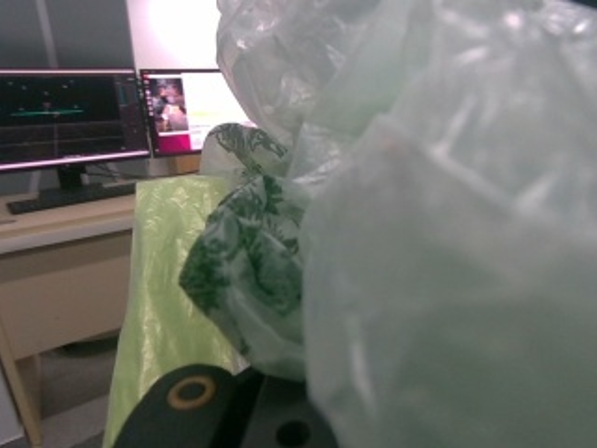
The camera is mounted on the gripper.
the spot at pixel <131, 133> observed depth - 168.0 cm.
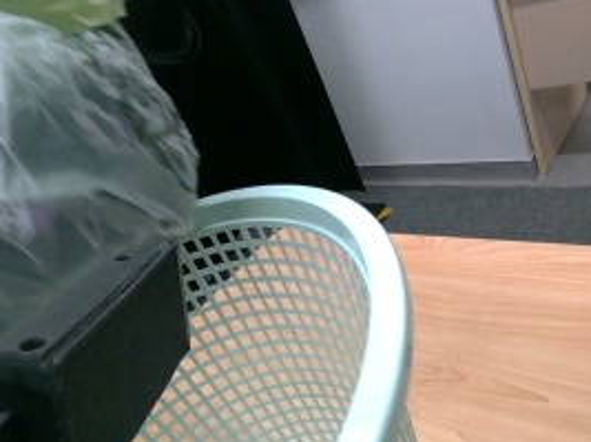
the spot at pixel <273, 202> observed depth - 24.3 cm.
